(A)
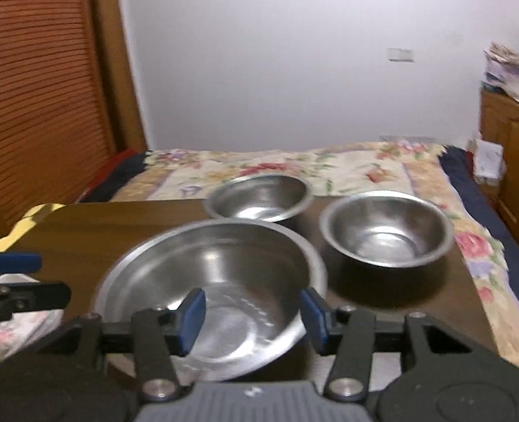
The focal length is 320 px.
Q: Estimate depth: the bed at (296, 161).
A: It's 52.7 inches away.
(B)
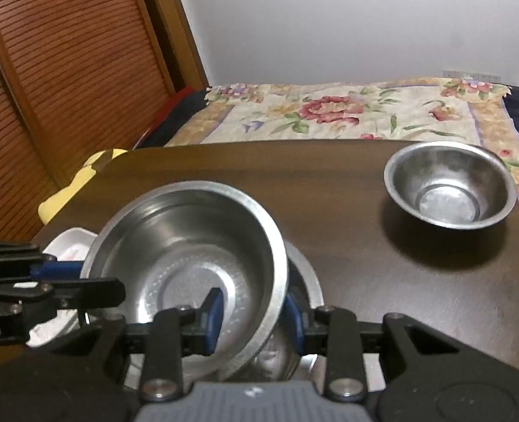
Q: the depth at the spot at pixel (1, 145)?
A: The depth is 28.3 inches.
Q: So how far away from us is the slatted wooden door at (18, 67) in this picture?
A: 27.5 inches, roughly.
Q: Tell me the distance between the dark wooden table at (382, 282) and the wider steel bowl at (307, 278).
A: ~3.8 inches
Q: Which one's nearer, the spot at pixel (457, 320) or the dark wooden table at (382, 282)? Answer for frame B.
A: The spot at pixel (457, 320) is closest.
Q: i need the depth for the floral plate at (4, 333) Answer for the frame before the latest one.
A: Roughly 9.1 inches from the viewpoint.
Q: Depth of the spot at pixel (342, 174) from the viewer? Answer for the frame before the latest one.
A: It's 45.4 inches away.
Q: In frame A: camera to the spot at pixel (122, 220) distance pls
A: It's 17.9 inches away.
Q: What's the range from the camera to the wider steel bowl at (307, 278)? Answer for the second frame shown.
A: Maybe 6.9 inches.
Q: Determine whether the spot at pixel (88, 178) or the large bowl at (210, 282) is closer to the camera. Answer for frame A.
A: The large bowl at (210, 282) is the nearer one.
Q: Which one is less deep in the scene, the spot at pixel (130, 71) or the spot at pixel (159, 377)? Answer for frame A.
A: The spot at pixel (159, 377) is nearer the lens.
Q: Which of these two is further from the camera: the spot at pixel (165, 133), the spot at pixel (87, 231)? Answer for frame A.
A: The spot at pixel (165, 133) is the farther one.
